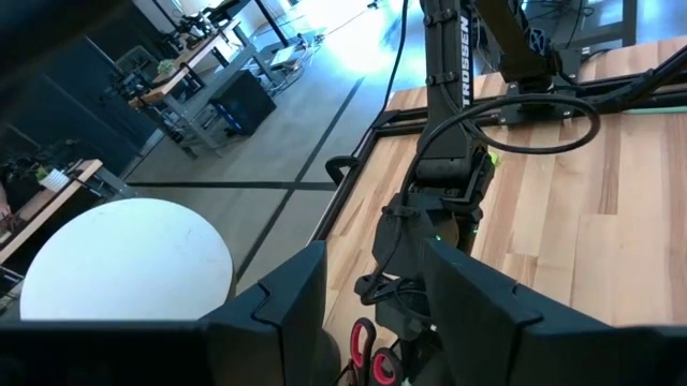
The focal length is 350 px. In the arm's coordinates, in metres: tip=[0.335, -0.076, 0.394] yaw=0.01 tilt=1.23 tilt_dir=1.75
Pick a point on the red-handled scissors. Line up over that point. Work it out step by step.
Red-handled scissors: pixel (376, 369)
Spot straight below the gripper: below the picture
Error right in the picture ≈ -0.113 m
Error up in the picture ≈ 0.088 m
Picture right, in the arm's axes = (cos(yaw), sin(yaw)) = (cos(0.01), sin(0.01)) = (1.000, 0.010)
Picture up, in the arm's axes = (-sin(yaw), cos(yaw)) = (-0.010, 1.000)
Move = error right × picture right + error up × picture up = -0.113 × (1.000, 0.010) + 0.088 × (-0.010, 1.000) = (-0.114, 0.087) m
Target = tip + move = (0.335, -0.076) + (-0.114, 0.087) = (0.221, 0.011) m
Distance to move = √((-0.114)² + 0.087²) = 0.143 m
Lined up already (within 0.02 m)? 0.143 ≥ 0.02, so no
